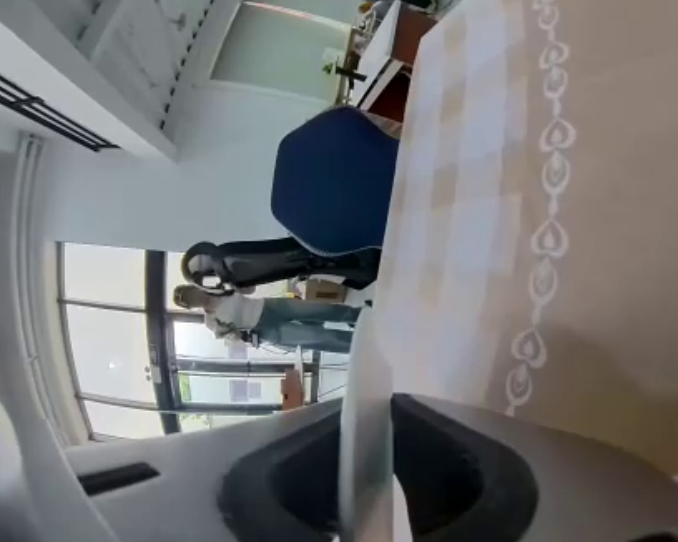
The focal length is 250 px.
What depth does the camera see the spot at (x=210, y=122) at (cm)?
296cm
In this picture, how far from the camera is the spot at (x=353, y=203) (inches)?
30in
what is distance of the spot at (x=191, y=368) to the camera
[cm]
350cm
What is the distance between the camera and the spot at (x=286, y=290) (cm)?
335cm
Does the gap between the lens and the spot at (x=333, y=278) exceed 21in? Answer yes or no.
Yes
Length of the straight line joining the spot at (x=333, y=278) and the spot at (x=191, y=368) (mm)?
3521mm
